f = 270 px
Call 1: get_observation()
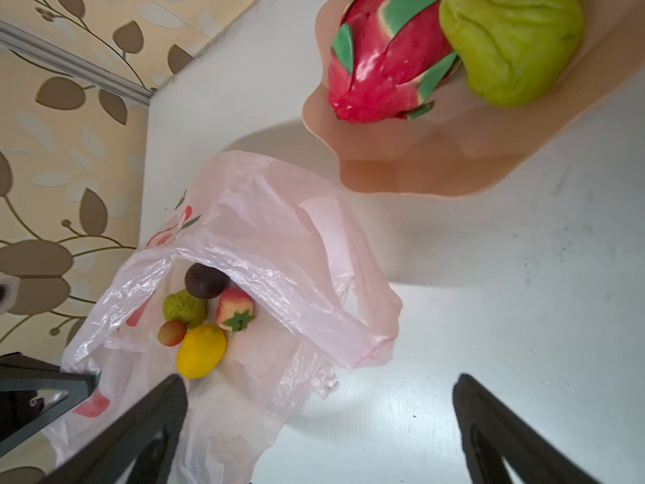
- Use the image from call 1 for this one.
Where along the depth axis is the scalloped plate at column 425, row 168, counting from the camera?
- 0.236 meters
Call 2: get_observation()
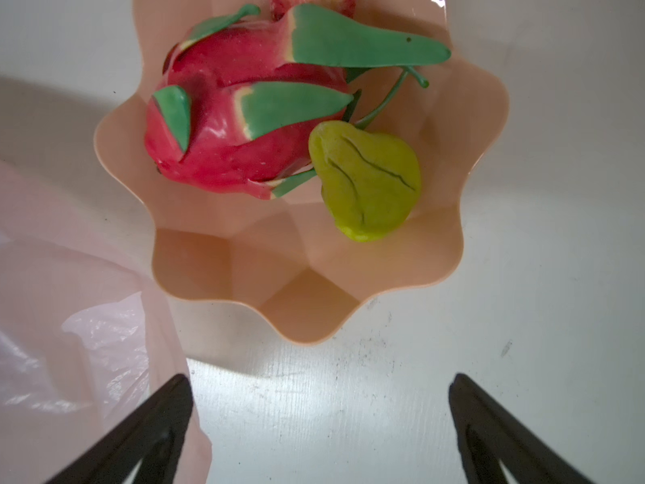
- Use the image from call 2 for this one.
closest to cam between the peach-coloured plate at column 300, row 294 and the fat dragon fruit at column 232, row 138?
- the fat dragon fruit
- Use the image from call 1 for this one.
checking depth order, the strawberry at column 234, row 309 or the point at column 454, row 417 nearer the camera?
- the point at column 454, row 417
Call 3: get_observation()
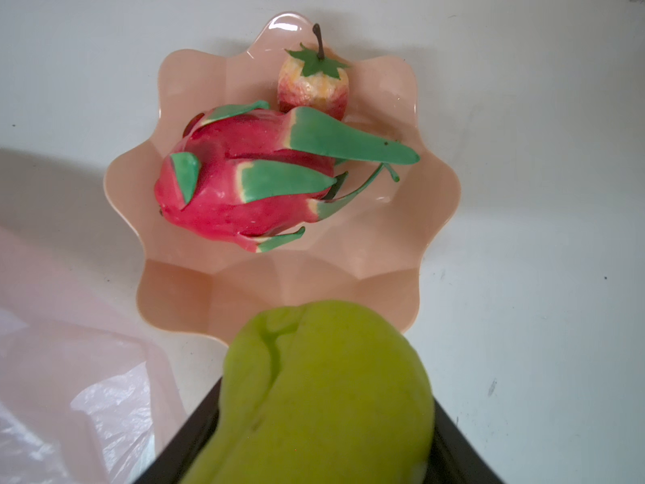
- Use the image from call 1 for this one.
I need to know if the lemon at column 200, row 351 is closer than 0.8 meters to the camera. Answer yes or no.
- yes
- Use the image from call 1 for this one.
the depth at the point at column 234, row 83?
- 0.484 meters
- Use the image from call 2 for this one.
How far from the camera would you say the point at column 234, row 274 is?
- 0.196 meters
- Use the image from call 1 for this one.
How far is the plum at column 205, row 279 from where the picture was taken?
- 0.412 meters
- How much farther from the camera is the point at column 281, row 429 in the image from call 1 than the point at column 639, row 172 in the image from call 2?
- 0.125 meters
